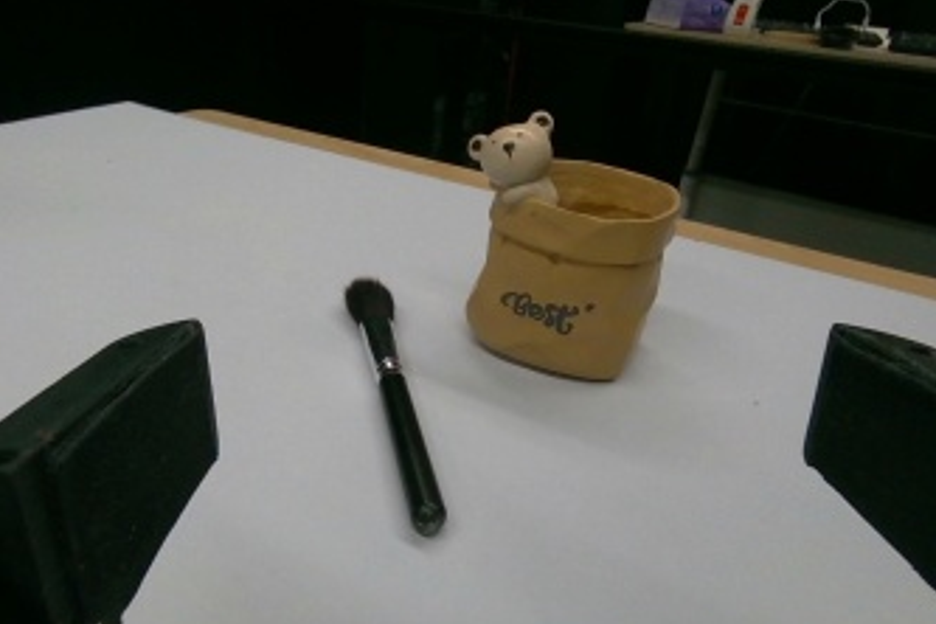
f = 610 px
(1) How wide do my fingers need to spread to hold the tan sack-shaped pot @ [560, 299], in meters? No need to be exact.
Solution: 0.07 m
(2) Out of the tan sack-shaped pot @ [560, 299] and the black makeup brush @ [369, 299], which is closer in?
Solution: the tan sack-shaped pot
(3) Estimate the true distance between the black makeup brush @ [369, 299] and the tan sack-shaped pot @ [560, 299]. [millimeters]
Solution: 95 mm
